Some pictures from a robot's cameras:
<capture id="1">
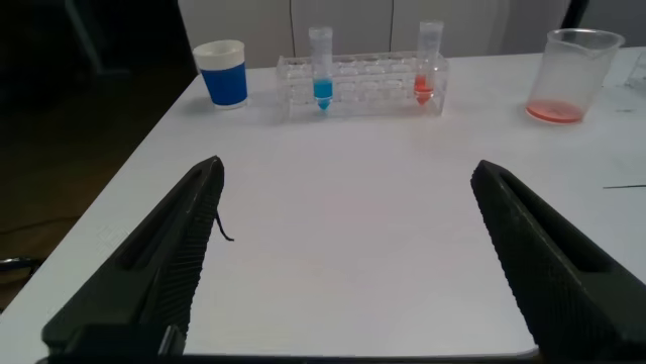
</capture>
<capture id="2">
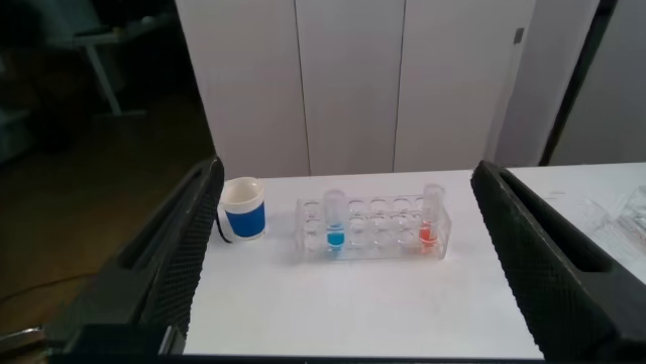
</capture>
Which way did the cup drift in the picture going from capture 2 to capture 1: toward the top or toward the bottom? Toward the top
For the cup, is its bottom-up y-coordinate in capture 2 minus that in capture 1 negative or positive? Negative
